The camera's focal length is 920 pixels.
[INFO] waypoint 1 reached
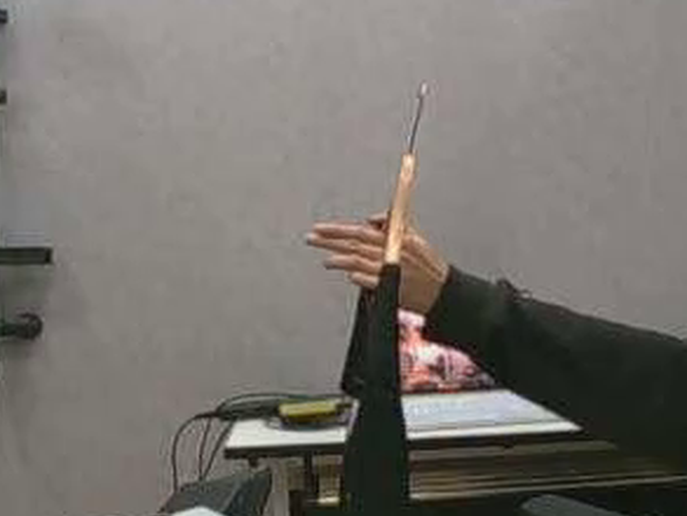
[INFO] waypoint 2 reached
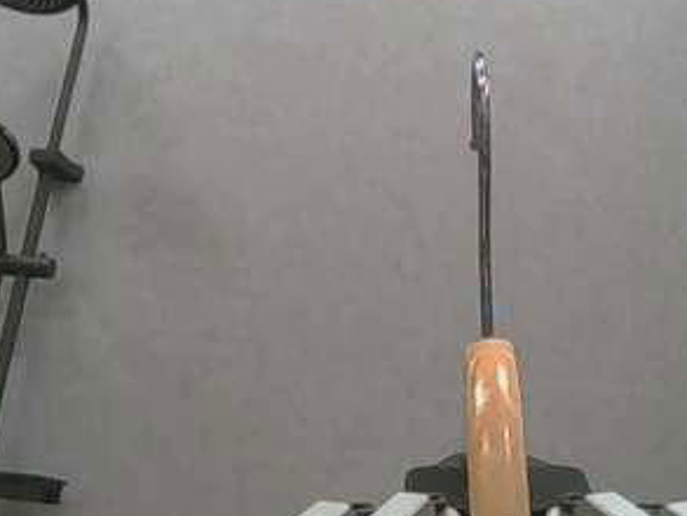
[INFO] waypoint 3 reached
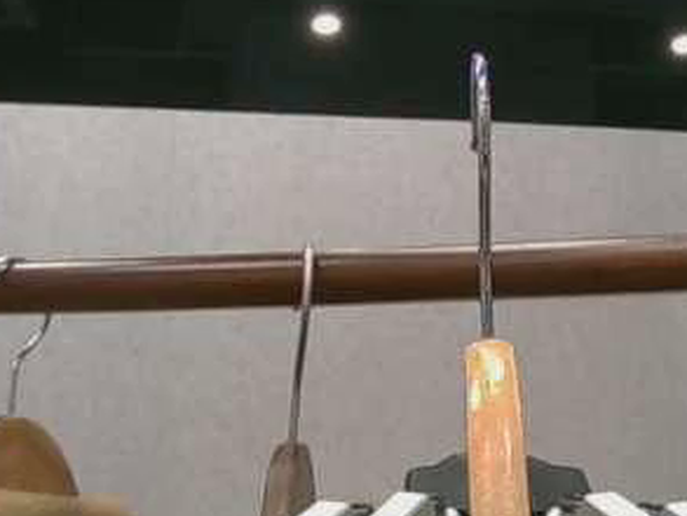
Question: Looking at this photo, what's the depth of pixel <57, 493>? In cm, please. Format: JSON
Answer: {"result_cm": 44}

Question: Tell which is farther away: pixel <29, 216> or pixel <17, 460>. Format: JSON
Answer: {"result": "pixel <29, 216>"}

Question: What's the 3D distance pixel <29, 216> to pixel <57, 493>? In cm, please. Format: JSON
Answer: {"result_cm": 181}

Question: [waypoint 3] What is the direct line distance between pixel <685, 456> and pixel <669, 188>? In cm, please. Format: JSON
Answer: {"result_cm": 66}

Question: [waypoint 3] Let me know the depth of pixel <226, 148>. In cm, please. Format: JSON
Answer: {"result_cm": 222}

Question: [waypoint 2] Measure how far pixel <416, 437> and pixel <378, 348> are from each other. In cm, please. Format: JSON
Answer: {"result_cm": 16}

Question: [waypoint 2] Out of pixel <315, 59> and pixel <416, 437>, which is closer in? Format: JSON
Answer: {"result": "pixel <416, 437>"}

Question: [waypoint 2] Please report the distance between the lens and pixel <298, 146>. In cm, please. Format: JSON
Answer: {"result_cm": 167}

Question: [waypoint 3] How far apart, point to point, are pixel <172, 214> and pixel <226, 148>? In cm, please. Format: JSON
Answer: {"result_cm": 20}

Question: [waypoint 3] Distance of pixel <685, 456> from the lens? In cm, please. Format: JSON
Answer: {"result_cm": 204}

